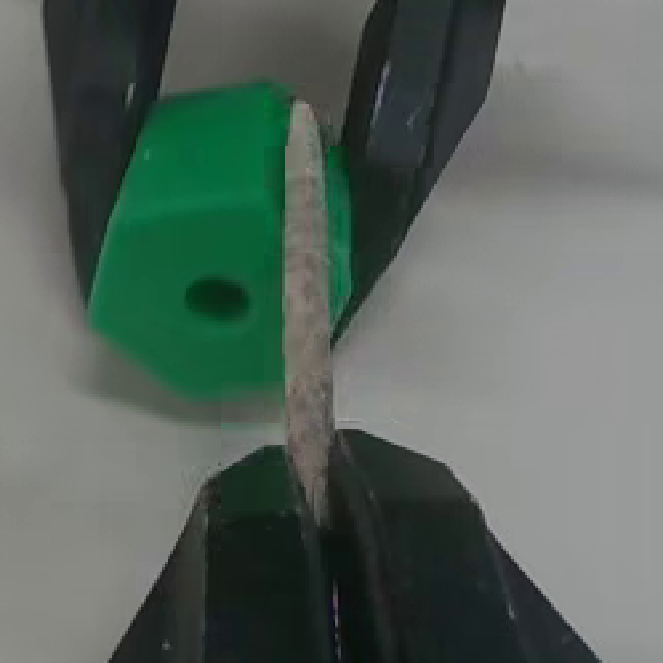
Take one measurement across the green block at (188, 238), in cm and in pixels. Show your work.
Physical size ~ 3.9 cm
Endpoints: (183, 392), (194, 94)
Size in the image = sqrt((194 - 183)**2 + (392 - 94)**2) = 298 px
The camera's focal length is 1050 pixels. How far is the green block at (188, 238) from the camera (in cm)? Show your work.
Distance = focal length * physical size / size in the image = 1050 * 3.9 / 298 = 13.7 cm
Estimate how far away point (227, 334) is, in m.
0.132
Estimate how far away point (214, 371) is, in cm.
13.6
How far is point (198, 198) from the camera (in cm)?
12.3
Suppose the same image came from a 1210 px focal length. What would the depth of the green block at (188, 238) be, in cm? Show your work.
Distance = focal length * physical size / size in the image = 1210 * 3.9 / 298 = 15.8 cm
